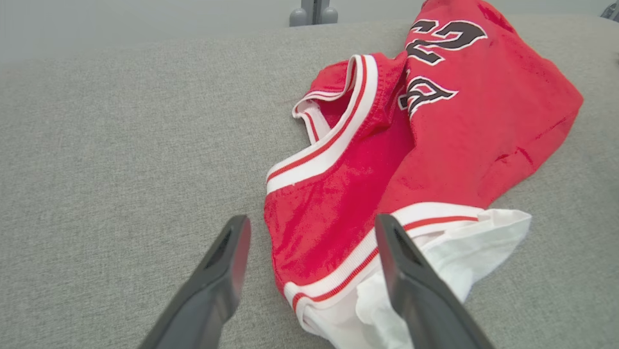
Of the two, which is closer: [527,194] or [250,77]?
[527,194]

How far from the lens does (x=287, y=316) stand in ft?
0.577

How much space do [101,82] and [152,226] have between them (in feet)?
0.618

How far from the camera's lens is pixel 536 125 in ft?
0.867

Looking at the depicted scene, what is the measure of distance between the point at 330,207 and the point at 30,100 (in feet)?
0.992

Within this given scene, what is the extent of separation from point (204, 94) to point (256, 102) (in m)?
0.050

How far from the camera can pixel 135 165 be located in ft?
0.784

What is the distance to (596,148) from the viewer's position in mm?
280

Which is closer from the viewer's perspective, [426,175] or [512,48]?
[426,175]

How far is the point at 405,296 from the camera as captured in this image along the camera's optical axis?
0.074 metres

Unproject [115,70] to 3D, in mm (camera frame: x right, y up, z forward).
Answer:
(-195, 105, 327)

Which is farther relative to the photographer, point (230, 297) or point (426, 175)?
point (426, 175)

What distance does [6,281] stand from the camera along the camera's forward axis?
182 millimetres

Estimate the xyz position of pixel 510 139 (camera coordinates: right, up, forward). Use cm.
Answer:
(16.2, 2.8, 24.7)

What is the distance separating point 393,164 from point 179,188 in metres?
0.153

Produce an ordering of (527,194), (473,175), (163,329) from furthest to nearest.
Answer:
(527,194), (473,175), (163,329)

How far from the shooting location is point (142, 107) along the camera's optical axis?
0.284 m

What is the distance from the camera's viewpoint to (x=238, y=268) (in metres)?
0.085

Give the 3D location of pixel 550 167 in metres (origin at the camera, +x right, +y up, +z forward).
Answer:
(0.207, 0.007, 0.259)

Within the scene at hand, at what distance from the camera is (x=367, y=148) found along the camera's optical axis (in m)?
0.226

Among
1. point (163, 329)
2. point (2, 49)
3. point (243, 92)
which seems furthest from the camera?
point (2, 49)

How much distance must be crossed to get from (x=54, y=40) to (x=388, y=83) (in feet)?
2.270

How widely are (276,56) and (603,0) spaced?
44.73 inches
